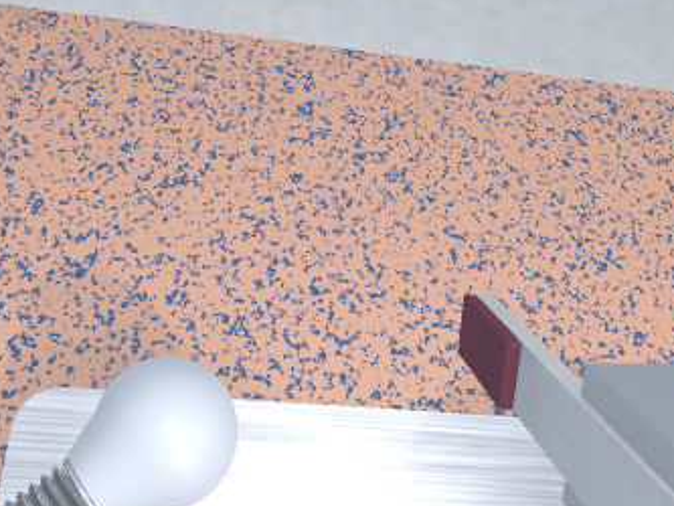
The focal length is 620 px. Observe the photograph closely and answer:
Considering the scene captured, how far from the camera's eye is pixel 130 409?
0.187 m

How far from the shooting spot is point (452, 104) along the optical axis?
0.333 m

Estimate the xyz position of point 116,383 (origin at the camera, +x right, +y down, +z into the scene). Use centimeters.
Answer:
(-7.2, 4.3, 19.7)

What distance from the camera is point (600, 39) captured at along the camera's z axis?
5.757 feet

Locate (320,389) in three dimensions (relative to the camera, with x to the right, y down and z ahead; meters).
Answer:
(-0.007, 0.054, 0.253)

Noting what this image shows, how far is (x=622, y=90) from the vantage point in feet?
1.194

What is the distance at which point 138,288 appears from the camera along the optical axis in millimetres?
250

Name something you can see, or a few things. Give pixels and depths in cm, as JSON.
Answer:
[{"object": "bulb", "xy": [128, 462], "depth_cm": 18.3}]

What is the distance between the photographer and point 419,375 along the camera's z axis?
26.7 centimetres

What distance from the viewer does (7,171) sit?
25.6 centimetres

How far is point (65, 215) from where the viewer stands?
255 mm
